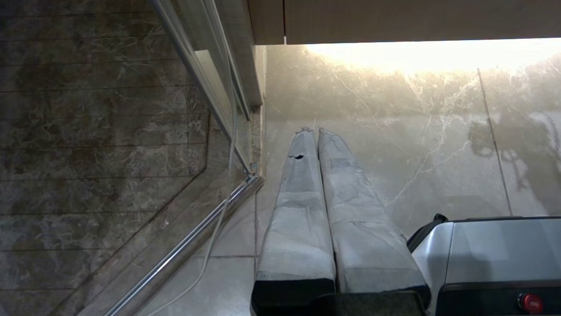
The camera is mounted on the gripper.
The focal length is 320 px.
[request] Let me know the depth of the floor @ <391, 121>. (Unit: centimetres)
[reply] 81.3 cm.
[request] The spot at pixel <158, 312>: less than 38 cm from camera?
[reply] No.
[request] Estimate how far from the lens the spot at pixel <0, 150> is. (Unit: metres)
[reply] 0.779 m.
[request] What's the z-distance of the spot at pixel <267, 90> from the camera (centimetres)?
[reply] 85.5 cm.
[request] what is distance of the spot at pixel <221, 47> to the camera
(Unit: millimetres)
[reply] 480 mm.
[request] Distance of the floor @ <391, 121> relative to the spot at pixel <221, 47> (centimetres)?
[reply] 50.3 cm.
